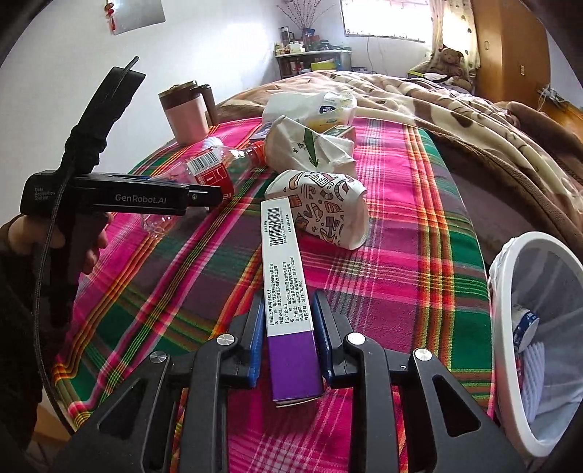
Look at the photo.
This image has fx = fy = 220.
**Question:** What distance separates the long white-and-purple cardboard carton from the camera (millimetres)? Roughly is fine. Leave out the unit.
**Answer:** 108

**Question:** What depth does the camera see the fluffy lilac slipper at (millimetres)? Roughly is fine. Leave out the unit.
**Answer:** fluffy lilac slipper not visible

